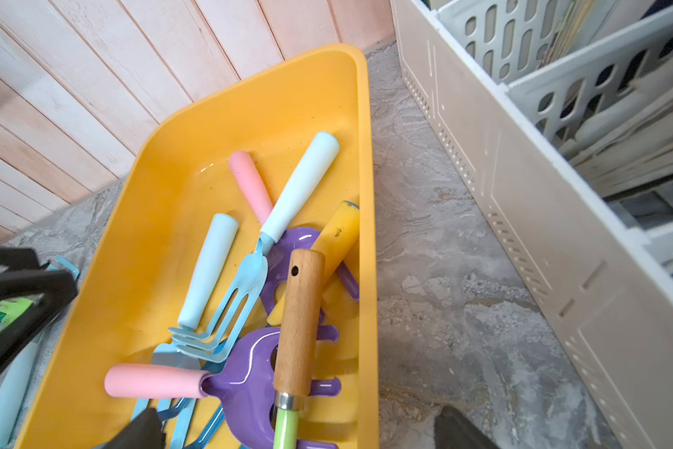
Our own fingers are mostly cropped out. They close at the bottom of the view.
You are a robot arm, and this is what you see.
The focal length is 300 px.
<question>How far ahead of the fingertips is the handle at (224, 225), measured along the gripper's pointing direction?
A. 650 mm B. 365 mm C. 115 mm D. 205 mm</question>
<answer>D</answer>
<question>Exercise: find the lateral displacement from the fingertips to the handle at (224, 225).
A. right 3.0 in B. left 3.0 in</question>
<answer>B</answer>
